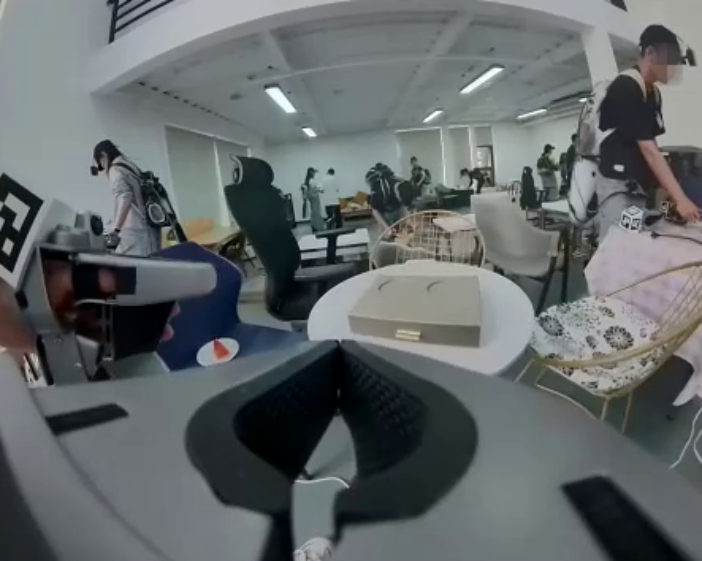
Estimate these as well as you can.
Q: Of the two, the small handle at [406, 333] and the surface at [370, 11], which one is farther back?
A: the surface at [370, 11]
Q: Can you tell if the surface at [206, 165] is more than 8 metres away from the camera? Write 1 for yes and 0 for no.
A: 0
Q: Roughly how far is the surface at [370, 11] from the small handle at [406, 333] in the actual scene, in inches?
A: 91 inches
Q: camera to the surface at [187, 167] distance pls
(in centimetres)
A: 306 centimetres
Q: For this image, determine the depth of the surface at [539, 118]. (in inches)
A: 161 inches
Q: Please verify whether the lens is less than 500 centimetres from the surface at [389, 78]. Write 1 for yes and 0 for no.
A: 1
